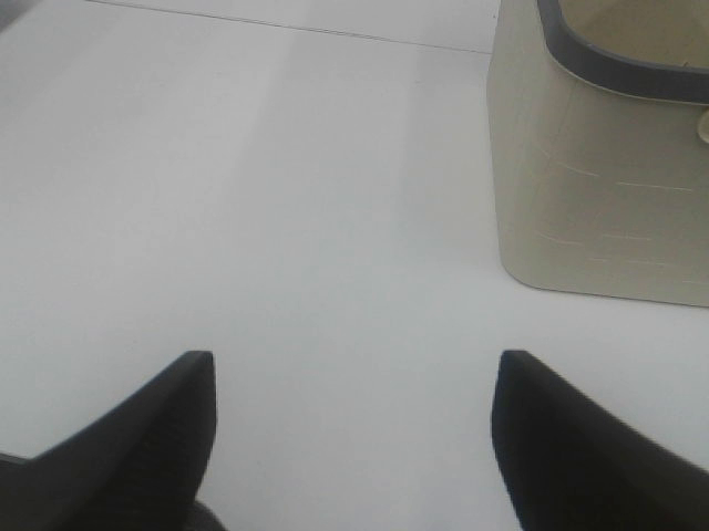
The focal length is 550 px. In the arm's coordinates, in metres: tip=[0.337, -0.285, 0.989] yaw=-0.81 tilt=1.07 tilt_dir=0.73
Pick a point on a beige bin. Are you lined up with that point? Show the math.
Beige bin: at (599, 166)
Where the gripper would land if it went straight down: below the picture
Error right in the picture: about 0.159 m
Error up in the picture: about 0.201 m
Picture right, in the arm's axes = (cos(yaw), sin(yaw)) = (cos(-0.81), sin(-0.81)) = (0.689, -0.724)
Picture up, in the arm's axes = (-sin(yaw), cos(yaw)) = (0.724, 0.689)
Move = error right * picture right + error up * picture up = 0.159 * (0.689, -0.724) + 0.201 * (0.724, 0.689) = (0.255, 0.023) m
Target = tip + move = (0.337, -0.285) + (0.255, 0.023) = (0.592, -0.262) m
Distance to move = sqrt(0.255^2 + 0.023^2) = 0.256 m
Lined up (within 0.02 m)? 0.256 >= 0.02, so no
